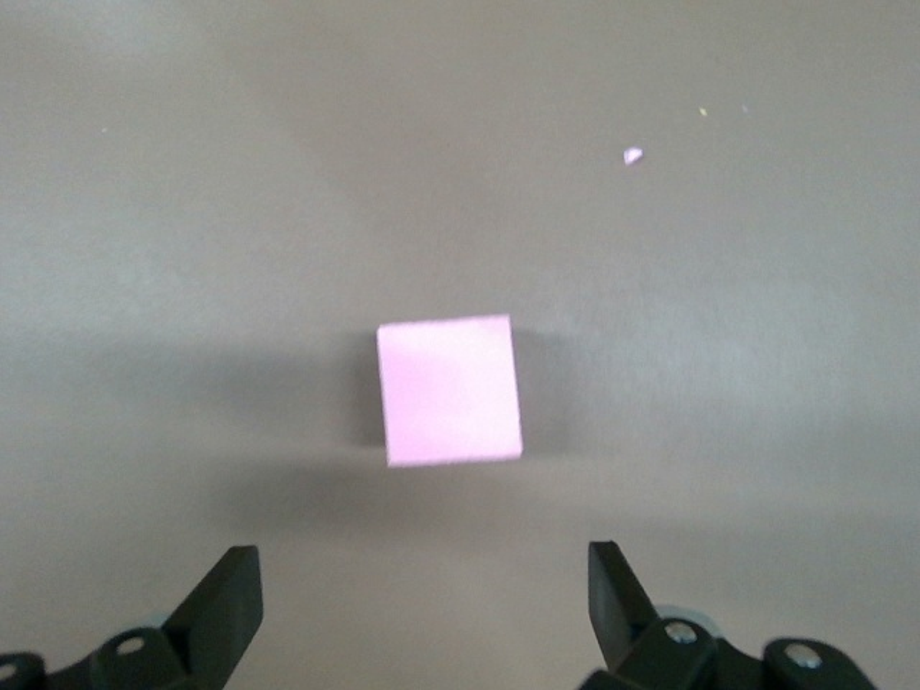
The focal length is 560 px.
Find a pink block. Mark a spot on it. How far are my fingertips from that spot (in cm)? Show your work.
Where the fingertips would meet: at (426, 550), depth: about 16.4 cm
Pink block: at (449, 381), depth: about 25.4 cm
Ahead = object depth - fingertip depth = 25.4 - 16.4 = 9.0 cm
Right of the fingertips: about 0.4 cm
Down from the fingertips: about -4.4 cm
Total distance = sqrt(ahead^2 + right^2 + down^2) = sqrt(9.0^2 + 0.4^2 + (-4.4)^2) = 10.0 cm
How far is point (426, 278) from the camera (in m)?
0.308
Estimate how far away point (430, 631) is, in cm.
30.1
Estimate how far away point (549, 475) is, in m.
0.303
